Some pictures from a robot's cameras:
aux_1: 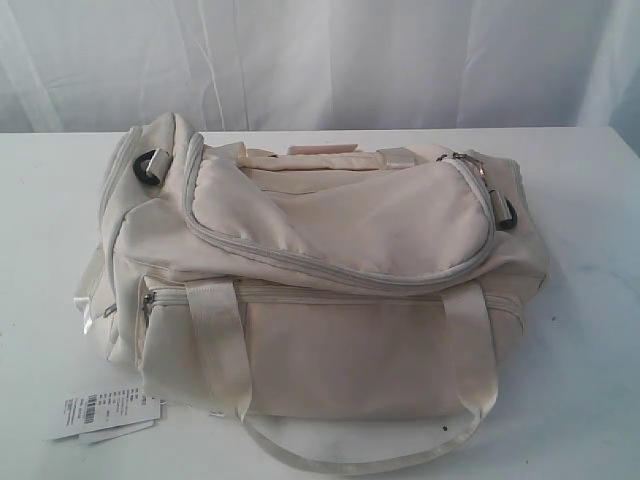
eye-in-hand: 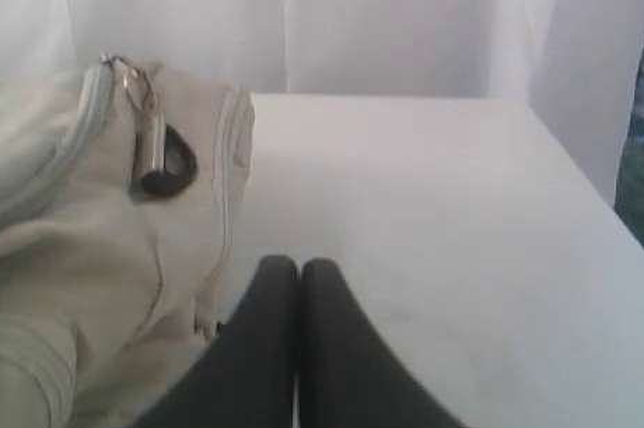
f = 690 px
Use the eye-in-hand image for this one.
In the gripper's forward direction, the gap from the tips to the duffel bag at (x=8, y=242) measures 12.7 centimetres.
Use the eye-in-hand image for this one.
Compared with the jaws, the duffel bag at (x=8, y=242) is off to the left.
